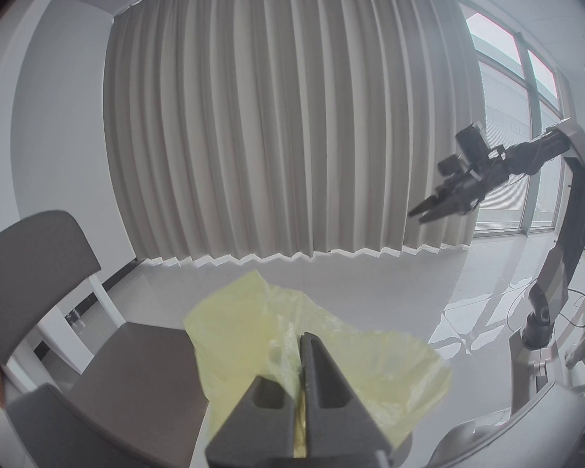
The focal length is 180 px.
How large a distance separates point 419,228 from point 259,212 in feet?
4.317

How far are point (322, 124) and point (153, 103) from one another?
4.544 ft

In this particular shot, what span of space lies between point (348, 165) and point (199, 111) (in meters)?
1.203

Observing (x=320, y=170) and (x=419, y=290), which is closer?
(x=419, y=290)

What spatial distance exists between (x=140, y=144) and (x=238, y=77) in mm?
999

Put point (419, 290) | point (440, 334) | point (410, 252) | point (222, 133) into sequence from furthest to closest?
point (410, 252)
point (222, 133)
point (419, 290)
point (440, 334)

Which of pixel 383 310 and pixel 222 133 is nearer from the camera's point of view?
pixel 383 310

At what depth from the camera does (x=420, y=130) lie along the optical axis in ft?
3.630

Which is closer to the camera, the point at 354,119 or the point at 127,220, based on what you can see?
the point at 354,119

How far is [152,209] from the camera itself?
1432 millimetres

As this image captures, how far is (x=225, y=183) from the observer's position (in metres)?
1.310

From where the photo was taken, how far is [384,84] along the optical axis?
3.213ft

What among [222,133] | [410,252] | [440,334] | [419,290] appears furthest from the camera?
[410,252]

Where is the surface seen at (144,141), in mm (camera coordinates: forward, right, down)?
(1212, -1265, -799)

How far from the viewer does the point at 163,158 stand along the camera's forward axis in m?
1.280

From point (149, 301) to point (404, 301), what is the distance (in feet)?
5.703

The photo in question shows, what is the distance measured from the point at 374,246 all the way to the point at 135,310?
6.344ft

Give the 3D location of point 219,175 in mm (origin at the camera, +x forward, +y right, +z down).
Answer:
(1297, -545, -442)

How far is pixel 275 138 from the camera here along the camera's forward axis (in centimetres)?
119.2

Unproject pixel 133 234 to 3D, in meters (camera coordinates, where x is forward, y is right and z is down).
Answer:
(1.526, -1.631, -0.006)

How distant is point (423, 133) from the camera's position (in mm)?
1108

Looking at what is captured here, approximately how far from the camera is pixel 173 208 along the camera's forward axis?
144.6 centimetres

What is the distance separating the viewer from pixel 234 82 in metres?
1.043
